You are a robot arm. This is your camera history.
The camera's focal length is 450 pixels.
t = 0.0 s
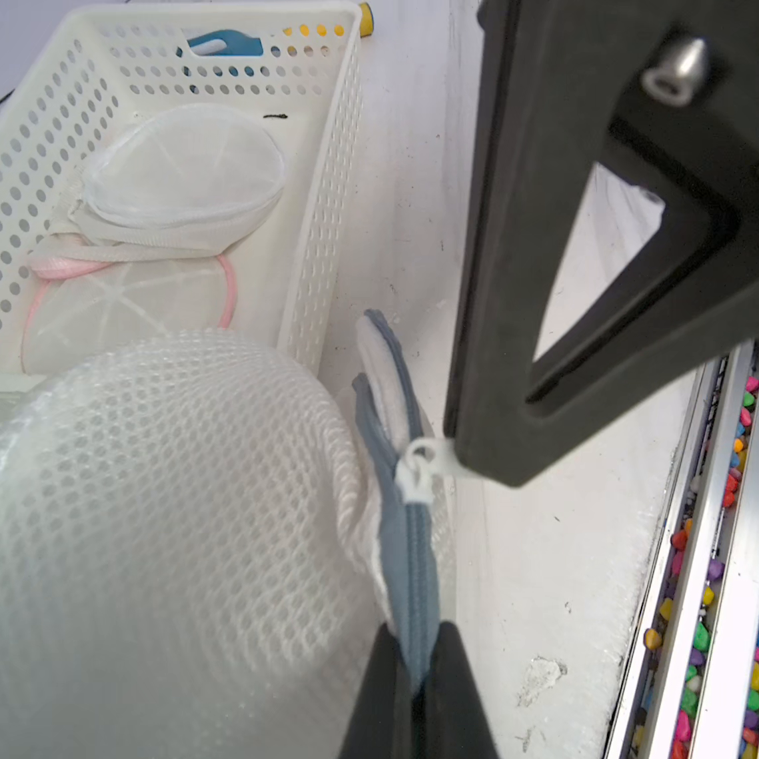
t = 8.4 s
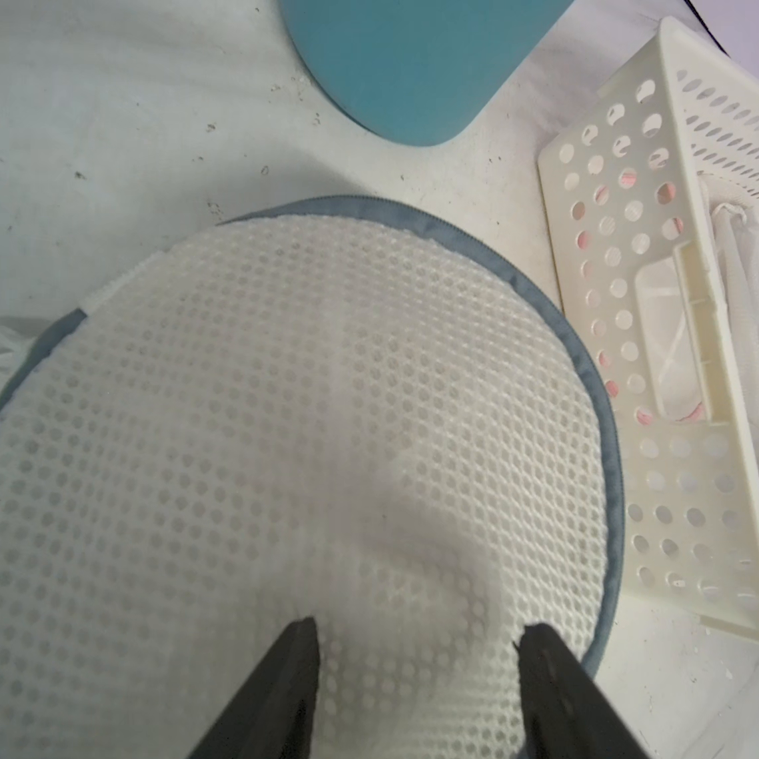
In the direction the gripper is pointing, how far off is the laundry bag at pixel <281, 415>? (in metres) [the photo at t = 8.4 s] 0.027
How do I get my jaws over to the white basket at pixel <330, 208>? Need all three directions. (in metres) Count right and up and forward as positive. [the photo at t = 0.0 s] -0.069, 0.053, 0.290
